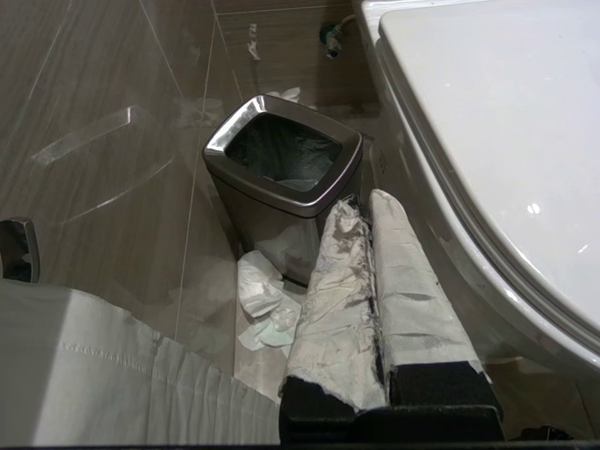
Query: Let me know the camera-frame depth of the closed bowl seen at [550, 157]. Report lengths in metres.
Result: 0.402 m
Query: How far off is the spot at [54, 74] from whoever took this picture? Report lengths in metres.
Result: 0.356 m
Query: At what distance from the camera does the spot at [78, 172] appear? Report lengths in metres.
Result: 0.376 m
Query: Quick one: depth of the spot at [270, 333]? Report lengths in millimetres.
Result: 815 mm
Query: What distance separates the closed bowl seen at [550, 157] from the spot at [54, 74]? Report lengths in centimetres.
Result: 46.7 cm
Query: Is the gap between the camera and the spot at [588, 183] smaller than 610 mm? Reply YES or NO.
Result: YES
